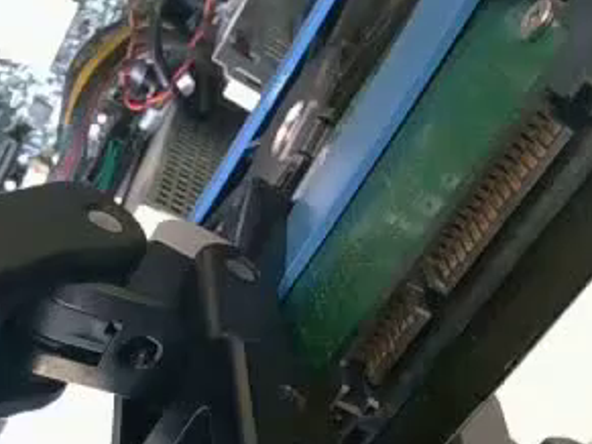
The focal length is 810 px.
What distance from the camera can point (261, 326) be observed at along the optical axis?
0.103 meters

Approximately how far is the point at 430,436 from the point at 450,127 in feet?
0.139

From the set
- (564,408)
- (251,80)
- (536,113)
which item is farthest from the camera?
(564,408)

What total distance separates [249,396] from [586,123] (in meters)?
0.050

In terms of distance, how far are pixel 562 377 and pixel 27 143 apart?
0.383 metres

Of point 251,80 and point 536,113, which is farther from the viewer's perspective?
point 251,80

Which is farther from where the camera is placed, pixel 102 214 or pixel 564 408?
pixel 564 408

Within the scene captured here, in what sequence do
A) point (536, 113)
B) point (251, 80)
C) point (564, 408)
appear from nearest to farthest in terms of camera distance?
point (536, 113) → point (251, 80) → point (564, 408)

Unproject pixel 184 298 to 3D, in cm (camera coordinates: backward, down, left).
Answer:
(-11.2, 1.1, 1.6)

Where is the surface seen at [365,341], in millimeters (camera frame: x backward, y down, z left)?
(-111, 16, -10)

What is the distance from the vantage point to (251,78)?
300mm

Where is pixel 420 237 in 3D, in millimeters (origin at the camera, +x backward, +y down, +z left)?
(-106, 2, -16)

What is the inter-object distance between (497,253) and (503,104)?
0.73 inches

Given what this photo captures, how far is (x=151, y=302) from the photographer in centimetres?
11.1

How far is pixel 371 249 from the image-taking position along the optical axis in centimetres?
11.4

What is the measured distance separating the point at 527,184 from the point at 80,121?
0.307m

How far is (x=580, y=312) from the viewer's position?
53.2 centimetres

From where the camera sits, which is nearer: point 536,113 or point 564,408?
point 536,113

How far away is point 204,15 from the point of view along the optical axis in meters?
0.361

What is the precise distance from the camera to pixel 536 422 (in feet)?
1.884

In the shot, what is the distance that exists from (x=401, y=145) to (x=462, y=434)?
43 millimetres

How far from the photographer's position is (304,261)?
126mm

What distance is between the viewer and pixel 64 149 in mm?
379
